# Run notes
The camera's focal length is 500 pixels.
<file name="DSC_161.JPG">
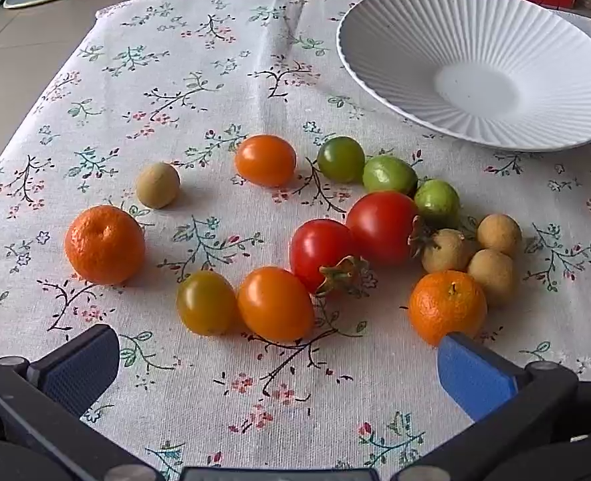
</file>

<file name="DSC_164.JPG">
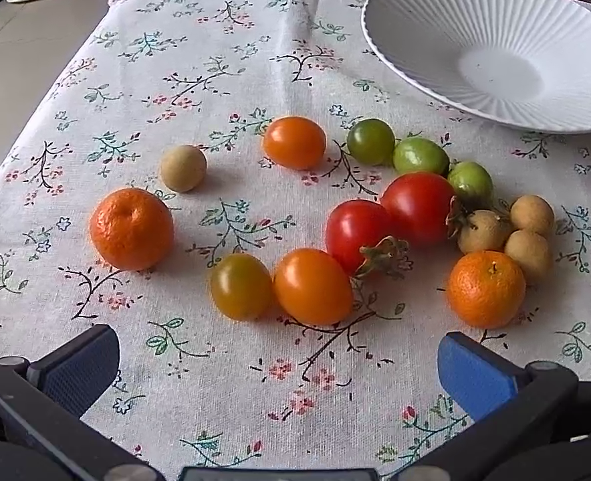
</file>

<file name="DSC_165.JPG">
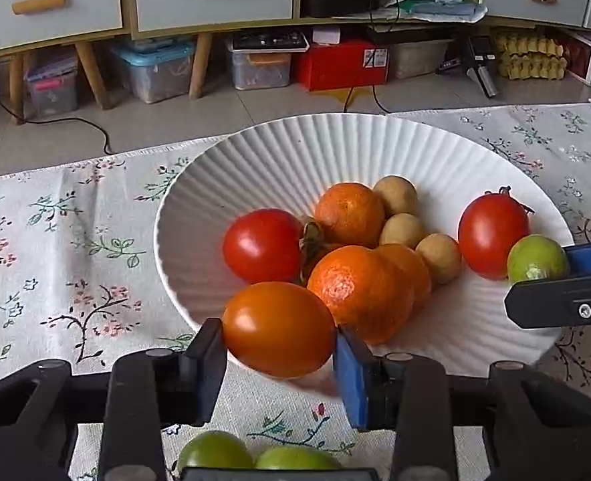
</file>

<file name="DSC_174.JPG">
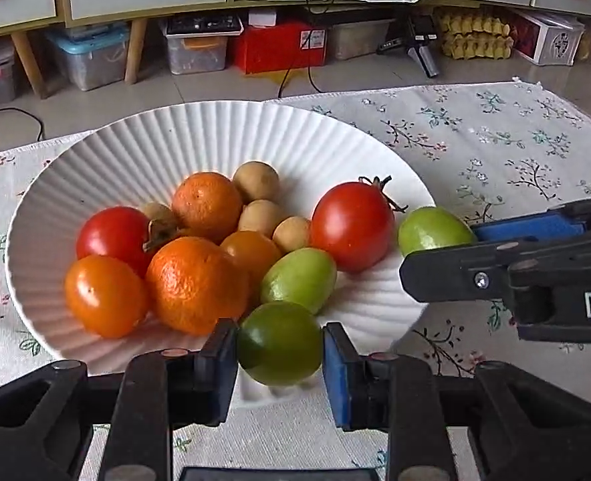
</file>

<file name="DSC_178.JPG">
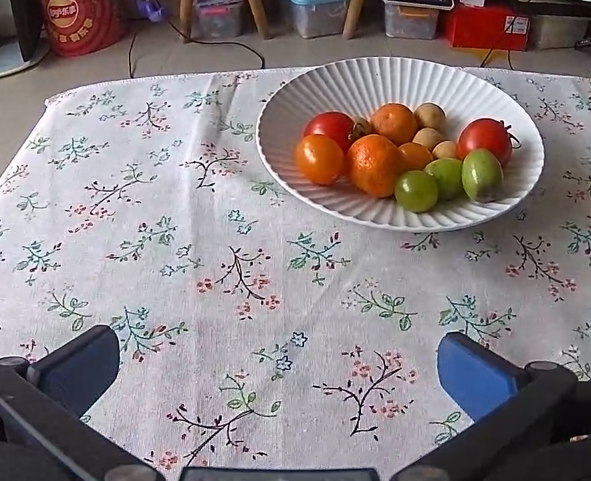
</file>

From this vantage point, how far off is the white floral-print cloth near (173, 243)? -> Looks like 336 mm.
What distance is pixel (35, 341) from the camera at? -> Close to 281 mm.
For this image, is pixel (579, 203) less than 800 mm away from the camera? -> yes
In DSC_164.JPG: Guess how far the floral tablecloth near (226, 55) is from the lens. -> About 364 mm.
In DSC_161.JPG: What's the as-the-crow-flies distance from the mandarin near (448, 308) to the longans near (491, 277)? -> roughly 33 mm
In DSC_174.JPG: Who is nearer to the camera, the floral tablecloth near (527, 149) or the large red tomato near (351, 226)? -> The large red tomato is closest.
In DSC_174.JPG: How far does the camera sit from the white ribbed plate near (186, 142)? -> It's about 296 mm away.
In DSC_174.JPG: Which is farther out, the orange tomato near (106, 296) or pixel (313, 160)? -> Pixel (313, 160) is more distant.
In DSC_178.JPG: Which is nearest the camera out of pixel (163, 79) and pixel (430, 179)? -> Pixel (430, 179) is nearer.
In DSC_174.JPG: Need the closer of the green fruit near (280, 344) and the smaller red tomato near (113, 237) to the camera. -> The green fruit is nearer the lens.
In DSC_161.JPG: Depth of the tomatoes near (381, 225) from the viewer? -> Somewhere near 239 mm.
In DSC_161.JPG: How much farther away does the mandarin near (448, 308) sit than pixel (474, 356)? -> Looks like 97 mm.
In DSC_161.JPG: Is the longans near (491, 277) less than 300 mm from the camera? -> yes
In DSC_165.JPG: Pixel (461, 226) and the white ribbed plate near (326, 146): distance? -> My estimate is 113 mm.
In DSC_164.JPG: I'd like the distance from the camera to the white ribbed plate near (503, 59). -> 343 mm, roughly.
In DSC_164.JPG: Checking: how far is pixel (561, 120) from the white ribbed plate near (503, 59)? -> They're about 105 mm apart.
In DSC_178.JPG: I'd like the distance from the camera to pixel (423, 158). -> Looks like 336 mm.
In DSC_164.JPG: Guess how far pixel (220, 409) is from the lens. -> About 206 mm from the camera.
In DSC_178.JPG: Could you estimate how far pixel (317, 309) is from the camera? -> Around 296 mm.
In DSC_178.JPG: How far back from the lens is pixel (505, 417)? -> Estimated at 76 mm.
